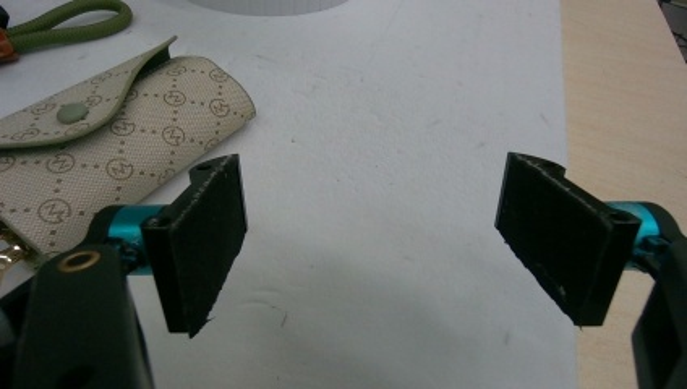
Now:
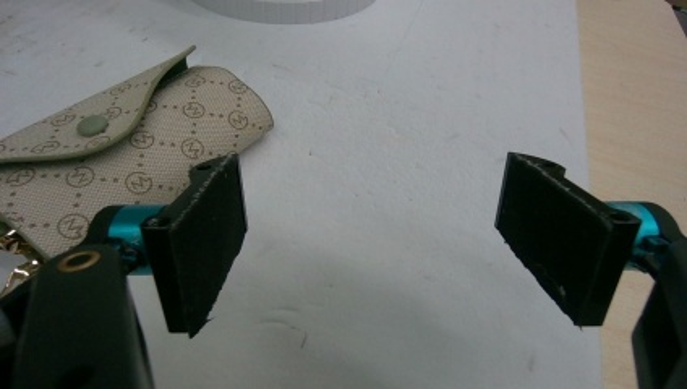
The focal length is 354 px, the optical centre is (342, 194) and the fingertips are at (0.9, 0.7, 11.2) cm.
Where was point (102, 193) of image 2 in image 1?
[83, 179]
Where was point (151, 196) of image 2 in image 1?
[133, 182]
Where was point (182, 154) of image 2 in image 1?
[163, 141]
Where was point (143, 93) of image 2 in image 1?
[123, 81]
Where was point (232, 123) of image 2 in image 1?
[213, 111]
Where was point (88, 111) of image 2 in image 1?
[68, 99]
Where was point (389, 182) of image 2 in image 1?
[370, 167]
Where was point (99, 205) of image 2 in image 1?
[80, 190]
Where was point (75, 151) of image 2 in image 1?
[54, 138]
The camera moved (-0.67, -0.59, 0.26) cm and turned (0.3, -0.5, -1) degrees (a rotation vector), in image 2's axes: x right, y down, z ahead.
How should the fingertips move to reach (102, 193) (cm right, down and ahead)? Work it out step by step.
Match in image 1: (83, 179)
Lens distortion: small
Corrected for the turn = (83, 179) rotated by (-0.3, 0.5, 1) degrees = (88, 176)
Disparity in y = 176 - 193 = -17 px
Pixels from centre = 176 - 194 = -18 px
Depth = (focal length × move down - pixels from centre × move ahead) / disparity = (354 × (-0.59) - (-18) × 0.26) / (-17) = (-208.86 - (-4.68)) / (-17) = -204.18 / (-17) = 12.0 cm
Right of the camera = (x - centre x) × depth / focal length = (102 - 342) × 12.0 / 354 = -8.1 cm
Down from the camera = (y - centre y) × depth / focal length = (193 - 194) × 12.0 / 354 = 0.0 cm
From the fingertips = (right, down, depth) - fingertips = (-8.1, 0.0, 12.0) - (0.9, 0.7, 11.2) = (-9.0, -0.7, 0.8) cm
Is that point where the fingertips would close? no
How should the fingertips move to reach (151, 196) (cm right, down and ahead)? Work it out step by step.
Match in image 1: (133, 182)
Lens distortion: small
Corrected for the turn = (133, 182) rotated by (-0.3, 0.5, 1) degrees = (137, 180)
Disparity in y = 180 - 196 = -16 px
Pixels from centre = 180 - 194 = -14 px
Depth = (focal length × move down - pixels from centre × move ahead) / disparity = (354 × (-0.59) - (-14) × 0.26) / (-16) = (-208.86 - (-3.64)) / (-16) = -205.22 / (-16) = 12.8 cm
Right of the camera = (x - centre x) × depth / focal length = (151 - 342) × 12.8 / 354 = -6.9 cm
Down from the camera = (y - centre y) × depth / focal length = (196 - 194) × 12.8 / 354 = 0.1 cm
From the fingertips = (right, down, depth) - fingertips = (-6.9, 0.1, 12.8) - (0.9, 0.7, 11.2) = (-7.8, -0.6, 1.6) cm
Is that point where the fingertips would close? no
